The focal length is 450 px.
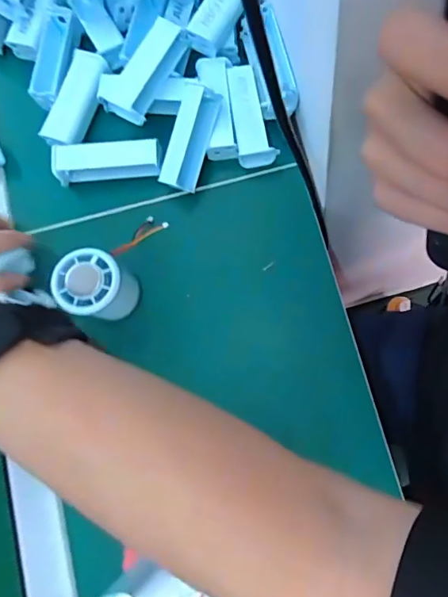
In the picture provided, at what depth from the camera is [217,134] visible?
18.08 inches

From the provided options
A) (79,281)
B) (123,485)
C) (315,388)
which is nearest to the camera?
(123,485)

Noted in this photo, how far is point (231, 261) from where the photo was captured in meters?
0.499

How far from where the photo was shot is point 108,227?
0.495 meters

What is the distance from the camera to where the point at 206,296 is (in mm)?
502

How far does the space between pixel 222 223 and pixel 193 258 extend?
0.157ft

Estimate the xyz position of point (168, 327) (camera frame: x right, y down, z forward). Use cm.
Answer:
(-5.0, 3.0, 50.0)

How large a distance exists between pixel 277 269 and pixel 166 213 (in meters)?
0.130

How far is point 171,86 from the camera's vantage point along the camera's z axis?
0.481 metres

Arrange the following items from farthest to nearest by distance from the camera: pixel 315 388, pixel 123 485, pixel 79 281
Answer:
pixel 315 388 > pixel 79 281 > pixel 123 485

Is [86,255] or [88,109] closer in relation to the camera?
[86,255]

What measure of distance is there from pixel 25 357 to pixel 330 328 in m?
0.345

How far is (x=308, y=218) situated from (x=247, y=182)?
0.243 feet

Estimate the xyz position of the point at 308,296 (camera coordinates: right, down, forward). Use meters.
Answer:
(0.100, -0.004, 0.493)

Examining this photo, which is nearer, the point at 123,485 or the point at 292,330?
the point at 123,485

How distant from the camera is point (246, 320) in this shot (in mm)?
501

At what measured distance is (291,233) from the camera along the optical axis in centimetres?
48.6

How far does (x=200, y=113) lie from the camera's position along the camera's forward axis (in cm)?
45.5

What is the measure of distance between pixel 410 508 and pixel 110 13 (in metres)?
0.558

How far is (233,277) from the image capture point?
1.645 ft

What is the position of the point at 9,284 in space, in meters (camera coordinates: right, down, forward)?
(-0.193, -0.014, 0.480)

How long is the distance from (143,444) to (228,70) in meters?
0.414

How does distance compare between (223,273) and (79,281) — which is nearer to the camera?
(79,281)
